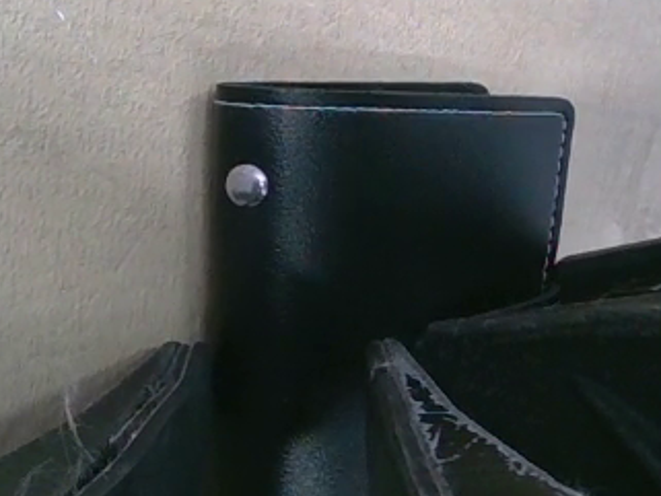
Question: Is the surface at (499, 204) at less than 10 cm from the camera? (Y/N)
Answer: N

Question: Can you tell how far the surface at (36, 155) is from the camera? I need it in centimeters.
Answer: I'd say 13.1 cm.

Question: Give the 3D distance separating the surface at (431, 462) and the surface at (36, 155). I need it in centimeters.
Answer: Estimated: 7.6 cm.

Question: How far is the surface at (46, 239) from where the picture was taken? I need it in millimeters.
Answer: Maybe 134 mm.

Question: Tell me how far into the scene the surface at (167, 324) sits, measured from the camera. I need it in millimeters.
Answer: It's roughly 151 mm from the lens.

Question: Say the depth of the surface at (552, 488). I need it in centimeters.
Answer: About 8.6 cm from the camera.

